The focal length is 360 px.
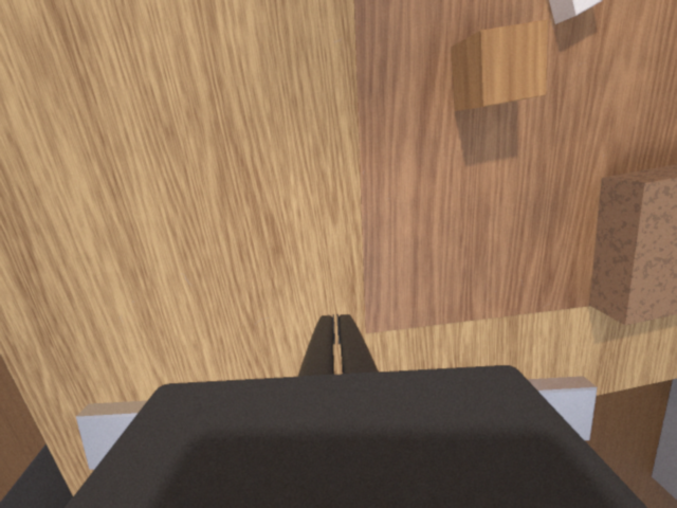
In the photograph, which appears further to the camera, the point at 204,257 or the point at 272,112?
the point at 204,257

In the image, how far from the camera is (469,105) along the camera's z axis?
0.705ft

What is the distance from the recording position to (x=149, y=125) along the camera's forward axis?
0.703 feet

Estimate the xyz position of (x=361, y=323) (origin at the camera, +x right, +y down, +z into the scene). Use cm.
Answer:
(1.8, 5.3, 27.6)

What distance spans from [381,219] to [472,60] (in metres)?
0.108

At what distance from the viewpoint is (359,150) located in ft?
0.773

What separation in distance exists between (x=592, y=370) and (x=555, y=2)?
29.6 centimetres

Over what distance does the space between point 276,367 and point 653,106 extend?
333 millimetres

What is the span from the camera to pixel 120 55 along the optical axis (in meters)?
0.201

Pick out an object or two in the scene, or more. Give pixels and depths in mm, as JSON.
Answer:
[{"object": "cube", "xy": [500, 66], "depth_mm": 194}, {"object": "box", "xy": [637, 247], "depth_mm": 246}]

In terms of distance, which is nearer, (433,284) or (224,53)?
(224,53)

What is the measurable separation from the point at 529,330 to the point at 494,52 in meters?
0.218

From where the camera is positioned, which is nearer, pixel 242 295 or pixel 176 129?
pixel 176 129

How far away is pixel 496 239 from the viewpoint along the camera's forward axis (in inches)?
10.57

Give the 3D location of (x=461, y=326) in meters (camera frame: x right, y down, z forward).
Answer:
(0.100, 0.059, 0.290)

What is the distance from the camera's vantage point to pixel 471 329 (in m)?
0.292

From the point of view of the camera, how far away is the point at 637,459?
53.47 inches

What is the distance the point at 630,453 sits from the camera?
52.82 inches
